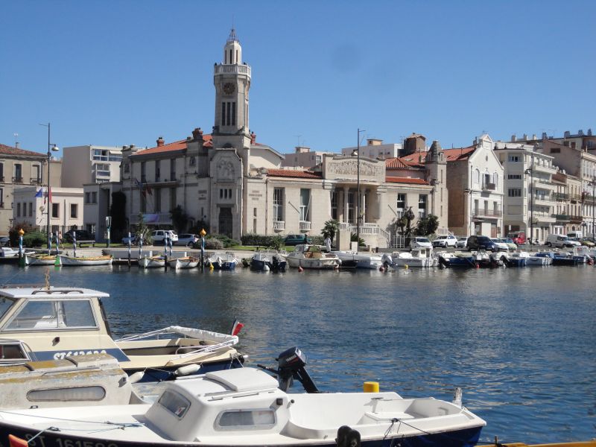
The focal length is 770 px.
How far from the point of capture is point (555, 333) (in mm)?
33719

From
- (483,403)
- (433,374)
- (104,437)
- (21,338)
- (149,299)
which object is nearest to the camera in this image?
(104,437)

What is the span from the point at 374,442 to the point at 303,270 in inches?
2340

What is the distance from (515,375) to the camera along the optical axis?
24500 mm

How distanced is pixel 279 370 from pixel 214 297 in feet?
96.0

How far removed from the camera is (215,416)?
12406 millimetres

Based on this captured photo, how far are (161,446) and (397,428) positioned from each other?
404 centimetres

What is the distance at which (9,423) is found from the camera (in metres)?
12.5

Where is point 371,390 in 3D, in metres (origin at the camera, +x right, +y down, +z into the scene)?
(1.55, 3.52, 16.25)

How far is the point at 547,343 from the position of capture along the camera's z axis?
101 ft

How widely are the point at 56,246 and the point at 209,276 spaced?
19725mm

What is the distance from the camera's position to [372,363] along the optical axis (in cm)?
2591

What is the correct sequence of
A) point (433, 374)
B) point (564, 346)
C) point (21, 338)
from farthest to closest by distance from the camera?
point (564, 346) > point (433, 374) > point (21, 338)

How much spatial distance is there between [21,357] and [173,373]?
3456mm

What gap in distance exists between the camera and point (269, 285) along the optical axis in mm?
54500

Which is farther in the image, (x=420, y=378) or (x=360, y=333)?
(x=360, y=333)

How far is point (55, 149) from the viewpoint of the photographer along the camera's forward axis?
67875mm

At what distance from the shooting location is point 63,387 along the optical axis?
46.8 feet

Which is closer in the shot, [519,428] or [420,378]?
[519,428]

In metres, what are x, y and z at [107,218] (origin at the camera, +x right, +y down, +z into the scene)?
(-19.31, -0.49, 78.25)

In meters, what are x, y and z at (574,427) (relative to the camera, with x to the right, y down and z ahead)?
(6.73, 4.96, 18.77)

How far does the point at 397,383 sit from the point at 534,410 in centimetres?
431

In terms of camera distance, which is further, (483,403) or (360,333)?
(360,333)
